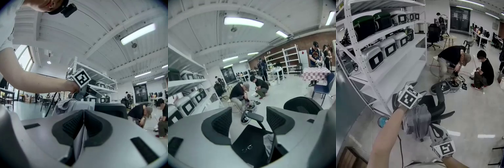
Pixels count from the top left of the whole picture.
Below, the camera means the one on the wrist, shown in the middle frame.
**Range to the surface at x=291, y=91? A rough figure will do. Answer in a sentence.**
Looking through the camera, the surface at x=291, y=91 is about 6 feet away.

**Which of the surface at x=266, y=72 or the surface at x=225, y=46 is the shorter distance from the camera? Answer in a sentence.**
Of the surface at x=266, y=72 and the surface at x=225, y=46, the camera is closer to the surface at x=225, y=46.

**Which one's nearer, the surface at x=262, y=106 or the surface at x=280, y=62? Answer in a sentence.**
Out of the surface at x=262, y=106 and the surface at x=280, y=62, closest to the camera is the surface at x=262, y=106.

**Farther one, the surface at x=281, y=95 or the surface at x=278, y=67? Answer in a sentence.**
Between the surface at x=281, y=95 and the surface at x=278, y=67, the greater distance from the camera belongs to the surface at x=278, y=67.

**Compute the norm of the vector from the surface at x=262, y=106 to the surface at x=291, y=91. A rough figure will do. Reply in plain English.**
Straight-line distance, the surface at x=262, y=106 to the surface at x=291, y=91: 4 feet.

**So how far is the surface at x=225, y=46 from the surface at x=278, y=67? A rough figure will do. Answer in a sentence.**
The distance of the surface at x=225, y=46 from the surface at x=278, y=67 is about 10 feet.

